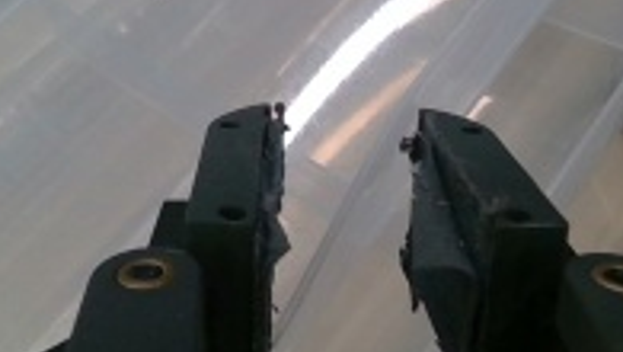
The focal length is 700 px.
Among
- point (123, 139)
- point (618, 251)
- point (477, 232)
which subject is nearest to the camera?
point (477, 232)

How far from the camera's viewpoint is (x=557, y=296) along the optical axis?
0.079 metres

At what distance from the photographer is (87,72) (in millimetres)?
329

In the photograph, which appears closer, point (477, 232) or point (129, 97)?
point (477, 232)

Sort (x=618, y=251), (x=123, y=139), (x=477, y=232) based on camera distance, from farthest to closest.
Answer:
(x=123, y=139)
(x=618, y=251)
(x=477, y=232)

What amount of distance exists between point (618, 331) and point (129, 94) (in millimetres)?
287

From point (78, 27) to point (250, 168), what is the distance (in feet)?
0.925

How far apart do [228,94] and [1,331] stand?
0.447 ft

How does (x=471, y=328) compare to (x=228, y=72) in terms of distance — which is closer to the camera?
(x=471, y=328)

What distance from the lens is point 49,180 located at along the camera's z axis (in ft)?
0.996

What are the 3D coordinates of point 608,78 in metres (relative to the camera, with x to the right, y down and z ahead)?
(0.131, -0.043, 0.308)

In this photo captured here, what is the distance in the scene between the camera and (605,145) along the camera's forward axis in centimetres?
29.2

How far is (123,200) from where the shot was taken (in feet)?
0.980

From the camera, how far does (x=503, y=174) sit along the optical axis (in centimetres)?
8.9

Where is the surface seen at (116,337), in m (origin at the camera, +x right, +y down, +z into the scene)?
(-0.018, 0.014, 0.063)

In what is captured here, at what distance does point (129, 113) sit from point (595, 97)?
209mm

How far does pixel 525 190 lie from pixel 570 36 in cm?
26.3

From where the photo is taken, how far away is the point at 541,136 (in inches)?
11.74

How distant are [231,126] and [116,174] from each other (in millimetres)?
208

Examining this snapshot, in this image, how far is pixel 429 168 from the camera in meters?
0.105

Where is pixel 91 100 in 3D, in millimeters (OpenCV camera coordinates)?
(-104, -36, 323)

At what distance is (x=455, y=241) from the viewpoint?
0.288ft
